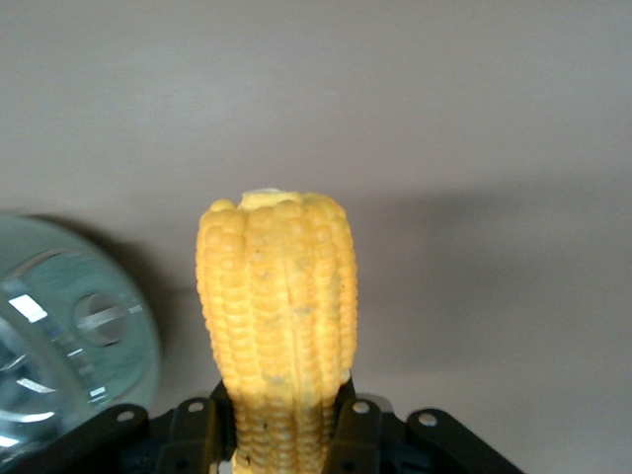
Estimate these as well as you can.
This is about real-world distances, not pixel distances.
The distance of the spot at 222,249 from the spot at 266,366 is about 4 centimeters.
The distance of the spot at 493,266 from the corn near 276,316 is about 28 centimeters.
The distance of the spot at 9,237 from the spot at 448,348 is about 38 centimeters.
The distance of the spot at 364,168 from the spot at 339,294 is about 22 centimeters.
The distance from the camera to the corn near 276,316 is 11 centimeters.
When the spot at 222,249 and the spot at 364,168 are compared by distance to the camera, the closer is the spot at 222,249.
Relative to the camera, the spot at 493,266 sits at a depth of 34 centimeters.
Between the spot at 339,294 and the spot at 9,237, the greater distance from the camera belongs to the spot at 9,237.
